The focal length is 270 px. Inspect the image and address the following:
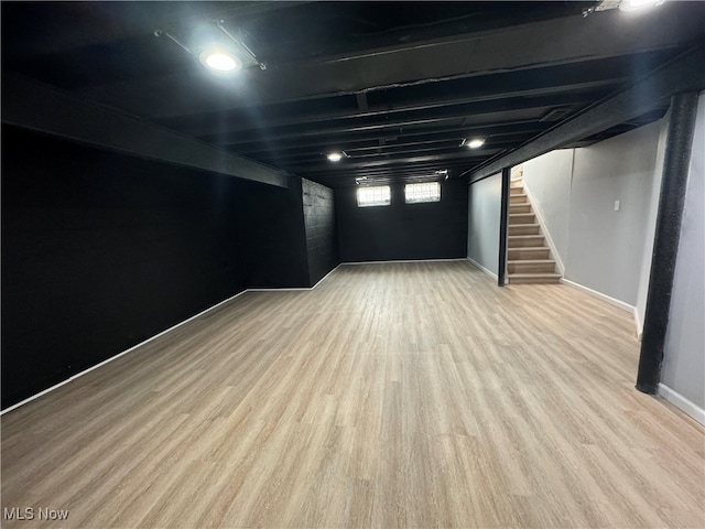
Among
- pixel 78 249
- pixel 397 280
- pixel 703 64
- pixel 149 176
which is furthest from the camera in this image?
pixel 397 280

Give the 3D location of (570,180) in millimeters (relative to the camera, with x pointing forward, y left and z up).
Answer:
(4402, -3586, 1389)

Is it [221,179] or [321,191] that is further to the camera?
[321,191]

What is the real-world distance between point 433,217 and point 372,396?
6.36 metres

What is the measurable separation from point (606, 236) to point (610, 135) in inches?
52.4

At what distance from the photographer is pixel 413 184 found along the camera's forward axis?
7.46 meters

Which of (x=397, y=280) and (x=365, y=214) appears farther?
(x=365, y=214)

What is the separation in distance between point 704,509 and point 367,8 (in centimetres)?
267

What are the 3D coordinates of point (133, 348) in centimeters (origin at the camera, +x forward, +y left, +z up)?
(300, 246, -95)

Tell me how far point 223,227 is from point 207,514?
171 inches

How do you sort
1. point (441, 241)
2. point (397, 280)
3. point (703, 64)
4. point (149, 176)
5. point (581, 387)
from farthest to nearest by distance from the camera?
point (441, 241) > point (397, 280) > point (149, 176) > point (581, 387) > point (703, 64)

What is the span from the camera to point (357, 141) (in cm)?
300

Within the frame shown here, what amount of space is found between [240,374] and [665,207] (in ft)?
11.1

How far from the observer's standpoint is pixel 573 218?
14.2 ft

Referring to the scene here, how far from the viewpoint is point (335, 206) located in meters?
7.70

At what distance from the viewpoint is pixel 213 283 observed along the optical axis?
4469 mm

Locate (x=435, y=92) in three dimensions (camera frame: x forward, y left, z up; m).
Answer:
(1.99, -0.62, 1.28)

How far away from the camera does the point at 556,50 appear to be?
1.43 metres

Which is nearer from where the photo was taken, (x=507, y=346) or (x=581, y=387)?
(x=581, y=387)

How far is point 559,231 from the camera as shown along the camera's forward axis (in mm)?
4734

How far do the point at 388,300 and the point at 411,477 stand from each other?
121 inches

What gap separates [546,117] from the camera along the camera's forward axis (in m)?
2.60

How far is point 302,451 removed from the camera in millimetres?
1544
